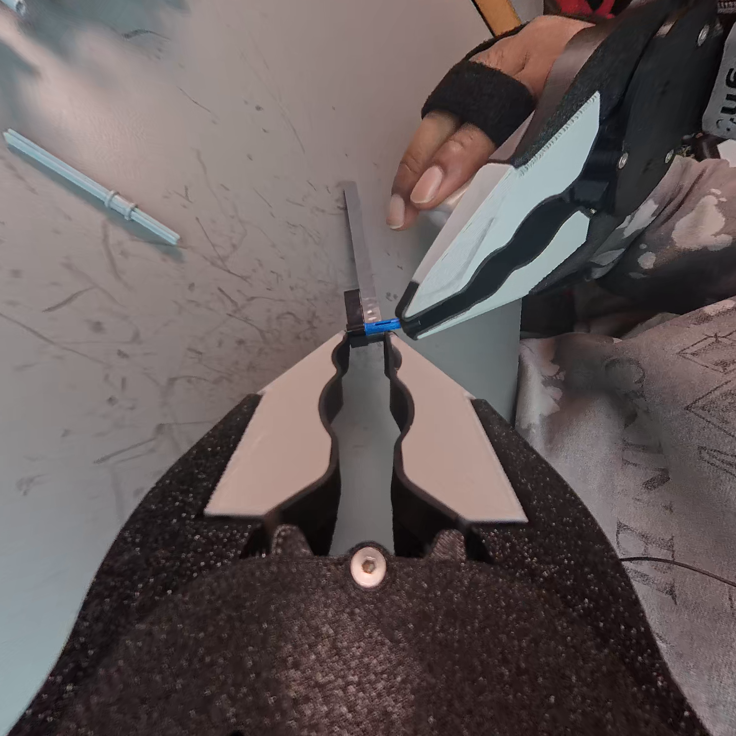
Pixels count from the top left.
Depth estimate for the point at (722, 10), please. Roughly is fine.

Approximately 12 centimeters.

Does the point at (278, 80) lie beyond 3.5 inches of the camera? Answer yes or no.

Yes.

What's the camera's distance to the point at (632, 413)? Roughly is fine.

Approximately 22 centimeters.

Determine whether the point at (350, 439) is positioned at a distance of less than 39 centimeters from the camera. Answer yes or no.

Yes.

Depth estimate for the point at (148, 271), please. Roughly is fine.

Approximately 12 centimeters.

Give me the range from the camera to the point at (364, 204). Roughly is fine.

Approximately 21 centimeters.

